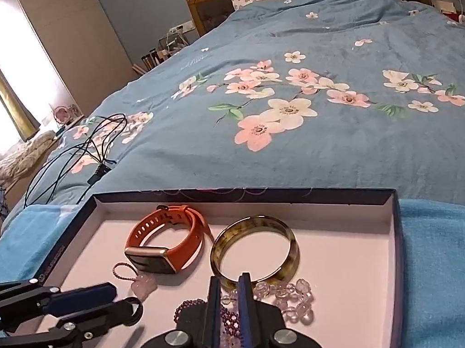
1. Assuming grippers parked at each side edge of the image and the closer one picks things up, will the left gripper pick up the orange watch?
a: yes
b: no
a
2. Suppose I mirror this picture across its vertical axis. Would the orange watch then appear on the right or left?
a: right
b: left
a
